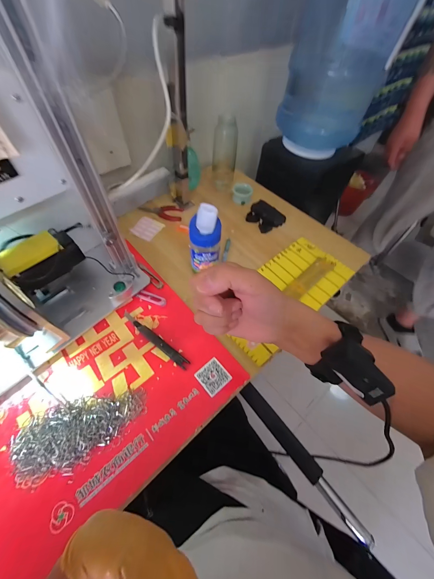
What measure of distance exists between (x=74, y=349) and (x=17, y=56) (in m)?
0.416

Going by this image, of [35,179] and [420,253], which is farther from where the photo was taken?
[420,253]

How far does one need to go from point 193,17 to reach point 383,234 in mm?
992

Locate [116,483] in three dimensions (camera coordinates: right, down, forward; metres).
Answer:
(-0.149, 0.288, 0.334)

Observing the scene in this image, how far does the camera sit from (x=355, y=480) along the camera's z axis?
0.918m

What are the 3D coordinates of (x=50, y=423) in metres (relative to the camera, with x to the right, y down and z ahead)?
(-0.269, 0.216, 0.363)

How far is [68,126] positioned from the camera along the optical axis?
27.2cm

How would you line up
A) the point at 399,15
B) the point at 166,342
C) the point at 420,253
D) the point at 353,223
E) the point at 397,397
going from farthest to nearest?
the point at 353,223, the point at 420,253, the point at 399,15, the point at 166,342, the point at 397,397

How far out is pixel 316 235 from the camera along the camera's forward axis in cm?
65.9

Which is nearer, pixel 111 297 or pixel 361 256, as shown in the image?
pixel 111 297

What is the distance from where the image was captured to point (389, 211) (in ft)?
2.962

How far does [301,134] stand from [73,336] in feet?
2.825

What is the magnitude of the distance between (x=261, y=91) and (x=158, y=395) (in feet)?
3.177

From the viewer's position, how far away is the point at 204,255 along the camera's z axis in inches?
18.44

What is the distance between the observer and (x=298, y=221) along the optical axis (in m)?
0.675

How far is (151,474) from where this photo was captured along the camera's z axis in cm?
34.2

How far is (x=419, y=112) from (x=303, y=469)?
103.6 cm

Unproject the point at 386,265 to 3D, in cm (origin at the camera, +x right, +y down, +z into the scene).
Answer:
(110.0, -15.5, 145.6)

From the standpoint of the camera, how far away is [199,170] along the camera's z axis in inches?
28.34

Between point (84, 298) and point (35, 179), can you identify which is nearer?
point (35, 179)

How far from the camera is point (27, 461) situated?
13.35 inches

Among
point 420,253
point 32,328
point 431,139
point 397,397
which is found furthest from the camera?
point 420,253

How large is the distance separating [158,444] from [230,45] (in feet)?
2.983
